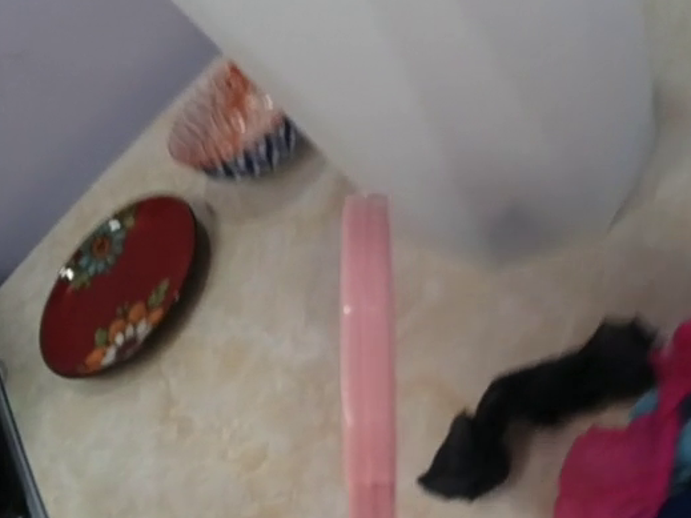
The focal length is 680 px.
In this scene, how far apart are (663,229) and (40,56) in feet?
1.876

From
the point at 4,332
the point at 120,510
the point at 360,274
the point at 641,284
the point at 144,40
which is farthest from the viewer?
the point at 144,40

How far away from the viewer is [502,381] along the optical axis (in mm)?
290

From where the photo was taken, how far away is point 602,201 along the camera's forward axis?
31.7 centimetres

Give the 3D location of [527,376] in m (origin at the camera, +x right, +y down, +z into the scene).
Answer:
(0.080, 0.051, 0.289)

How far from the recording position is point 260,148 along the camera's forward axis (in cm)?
44.1

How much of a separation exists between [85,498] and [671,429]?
0.349 meters

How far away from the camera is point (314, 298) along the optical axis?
1.328ft

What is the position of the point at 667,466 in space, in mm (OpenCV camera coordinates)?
(116, 75, 224)

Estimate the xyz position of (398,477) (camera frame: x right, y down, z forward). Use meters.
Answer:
(0.025, 0.103, 0.311)

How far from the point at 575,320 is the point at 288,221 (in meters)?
0.215

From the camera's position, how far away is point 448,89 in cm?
23.8

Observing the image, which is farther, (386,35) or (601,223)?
(601,223)

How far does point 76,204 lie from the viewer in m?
0.638

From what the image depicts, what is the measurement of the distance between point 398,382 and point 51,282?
1.231ft

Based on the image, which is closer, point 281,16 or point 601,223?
point 281,16

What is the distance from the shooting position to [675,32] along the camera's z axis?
1.258 feet

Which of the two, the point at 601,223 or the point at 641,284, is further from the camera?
the point at 601,223

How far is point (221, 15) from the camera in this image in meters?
0.231

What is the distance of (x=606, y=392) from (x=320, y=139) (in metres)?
0.167

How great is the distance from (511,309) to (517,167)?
0.084 m

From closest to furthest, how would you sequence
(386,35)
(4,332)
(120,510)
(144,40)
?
(386,35) < (120,510) < (4,332) < (144,40)

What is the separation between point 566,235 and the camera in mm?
328
